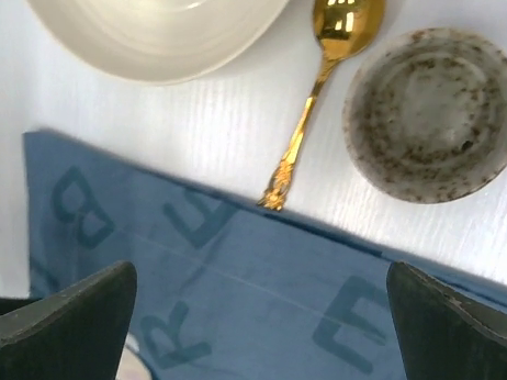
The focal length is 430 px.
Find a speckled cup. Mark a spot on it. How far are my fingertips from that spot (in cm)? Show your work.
Where the fingertips would meet: at (260, 266), depth: about 14.9 cm
Speckled cup: at (436, 108), depth: about 20.3 cm
Ahead = object depth - fingertip depth = 20.3 - 14.9 = 5.4 cm
Right of the fingertips: about 8.2 cm
Down from the fingertips: about -6.7 cm
Total distance = sqrt(ahead^2 + right^2 + down^2) = sqrt(5.4^2 + 8.2^2 + (-6.7)^2) = 11.9 cm
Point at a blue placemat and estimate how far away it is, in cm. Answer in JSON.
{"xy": [262, 353], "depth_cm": 29.3}
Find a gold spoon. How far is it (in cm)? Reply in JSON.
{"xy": [350, 0], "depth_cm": 19.0}
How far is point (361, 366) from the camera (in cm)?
26.7
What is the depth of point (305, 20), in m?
0.22
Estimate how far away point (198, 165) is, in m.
0.27
